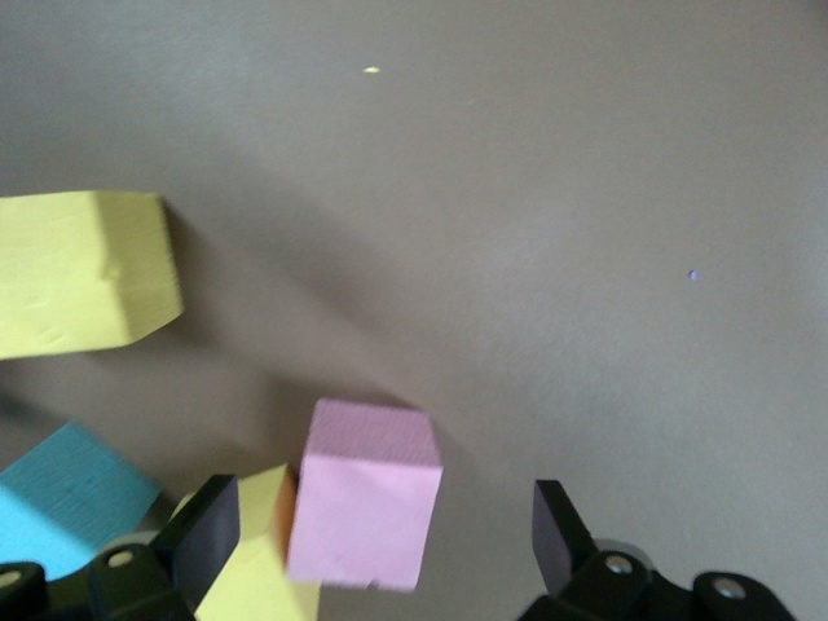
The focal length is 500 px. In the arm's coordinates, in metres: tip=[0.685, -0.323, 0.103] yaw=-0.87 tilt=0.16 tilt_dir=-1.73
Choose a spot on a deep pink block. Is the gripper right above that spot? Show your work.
Deep pink block: pixel (371, 468)
Going straight down, the gripper lands at: (377, 391)
Offset right in the picture ≈ -0.005 m
Offset up in the picture ≈ -0.013 m
Picture right, in the arm's axes = (cos(yaw), sin(yaw)) = (cos(-0.87), sin(-0.87)) = (0.645, -0.764)
Picture up, in the arm's axes = (-sin(yaw), cos(yaw)) = (0.764, 0.645)
Move = offset right * picture right + offset up * picture up = -0.005 * (0.645, -0.764) + (-0.013) * (0.764, 0.645) = (-0.013, -0.005) m
Target = tip + move = (0.685, -0.323) + (-0.013, -0.005) = (0.672, -0.328) m
Distance to move = sqrt((-0.013)^2 + (-0.005)^2) = 0.014 m
Lined up (within 0.02 m)? 0.014 < 0.02, so yes
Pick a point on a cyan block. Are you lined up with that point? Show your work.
Cyan block: pixel (73, 494)
Going straight down, the gripper lands at: (377, 391)
Offset right in the picture ≈ -0.140 m
Offset up in the picture ≈ -0.028 m
Picture right, in the arm's axes = (cos(yaw), sin(yaw)) = (cos(-0.87), sin(-0.87)) = (0.645, -0.764)
Picture up, in the arm's axes = (-sin(yaw), cos(yaw)) = (0.764, 0.645)
Move = offset right * picture right + offset up * picture up = -0.140 * (0.645, -0.764) + (-0.028) * (0.764, 0.645) = (-0.112, 0.089) m
Target = tip + move = (0.685, -0.323) + (-0.112, 0.089) = (0.573, -0.234) m
Distance to move = sqrt((-0.112)^2 + 0.089^2) = 0.143 m
Lined up (within 0.02 m)? 0.143 >= 0.02, so no
